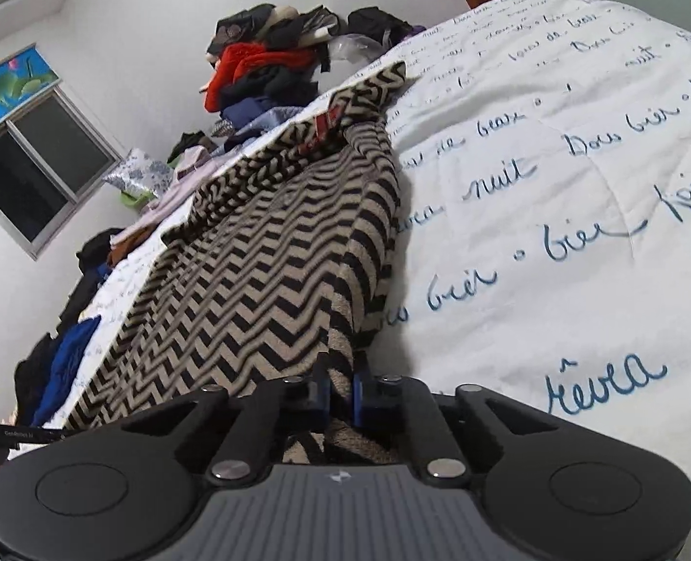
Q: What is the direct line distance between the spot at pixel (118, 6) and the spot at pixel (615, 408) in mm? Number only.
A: 3409
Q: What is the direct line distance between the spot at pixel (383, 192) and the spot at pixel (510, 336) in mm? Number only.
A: 126
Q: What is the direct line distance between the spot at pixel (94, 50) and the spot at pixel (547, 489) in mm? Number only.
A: 3634
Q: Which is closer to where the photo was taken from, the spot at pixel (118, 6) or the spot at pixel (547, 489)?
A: spot at pixel (547, 489)
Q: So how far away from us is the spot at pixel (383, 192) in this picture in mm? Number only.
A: 223
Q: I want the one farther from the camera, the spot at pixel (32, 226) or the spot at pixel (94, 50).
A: spot at pixel (94, 50)
